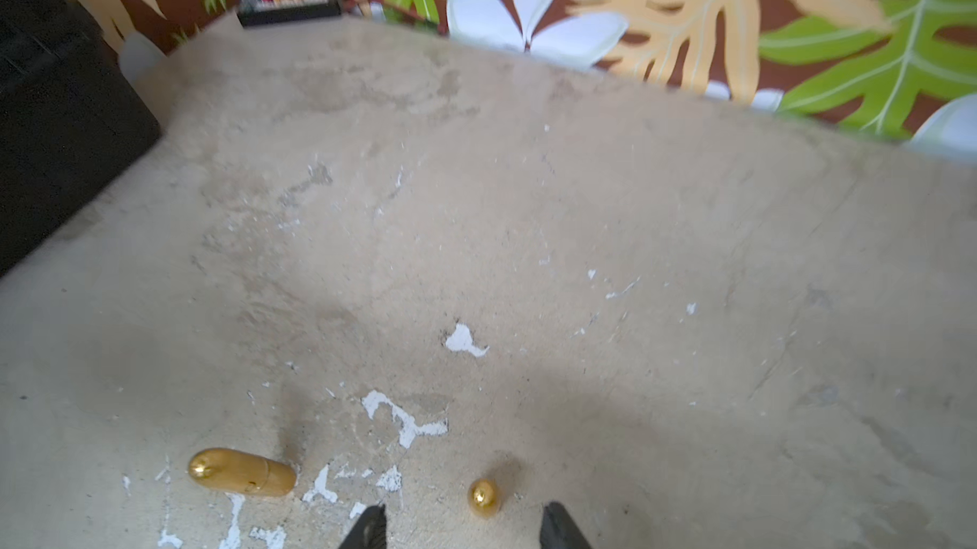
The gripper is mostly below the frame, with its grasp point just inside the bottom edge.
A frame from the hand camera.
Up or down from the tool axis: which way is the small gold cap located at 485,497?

It's down.

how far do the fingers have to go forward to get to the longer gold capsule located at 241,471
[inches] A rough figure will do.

3 in ahead.

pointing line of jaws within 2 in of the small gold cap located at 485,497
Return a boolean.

false

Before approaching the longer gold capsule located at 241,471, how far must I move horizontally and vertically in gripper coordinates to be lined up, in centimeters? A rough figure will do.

It's 11 cm left and 6 cm down.

